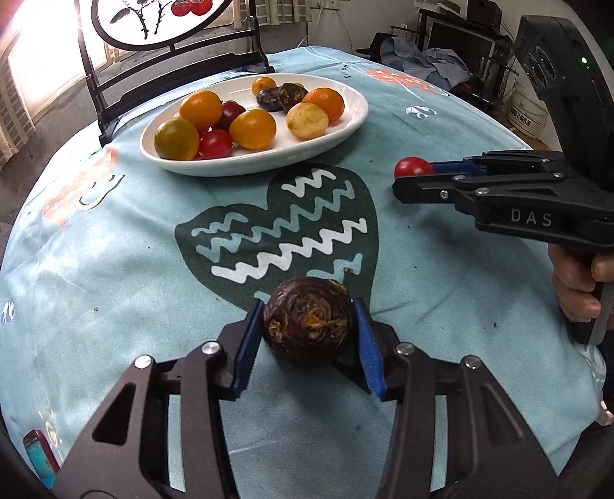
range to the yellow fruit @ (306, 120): 0.189 m
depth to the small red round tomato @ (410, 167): 0.140 m
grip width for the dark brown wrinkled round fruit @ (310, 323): 0.042 m
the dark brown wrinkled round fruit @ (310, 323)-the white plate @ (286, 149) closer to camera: The dark brown wrinkled round fruit
